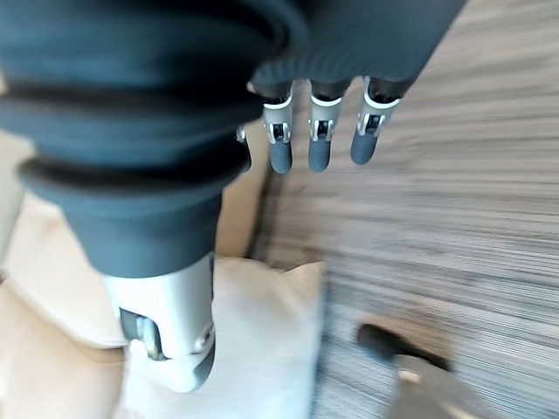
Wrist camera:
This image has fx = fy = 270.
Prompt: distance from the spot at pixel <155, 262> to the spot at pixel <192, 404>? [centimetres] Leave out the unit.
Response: 48.8

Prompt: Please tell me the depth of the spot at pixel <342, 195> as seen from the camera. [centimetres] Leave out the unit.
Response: 67.7

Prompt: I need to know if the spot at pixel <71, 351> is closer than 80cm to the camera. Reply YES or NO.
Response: YES

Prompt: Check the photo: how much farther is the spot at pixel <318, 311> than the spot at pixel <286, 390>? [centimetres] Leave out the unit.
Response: 8.2

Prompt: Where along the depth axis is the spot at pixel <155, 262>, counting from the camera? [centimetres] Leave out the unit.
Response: 6.6

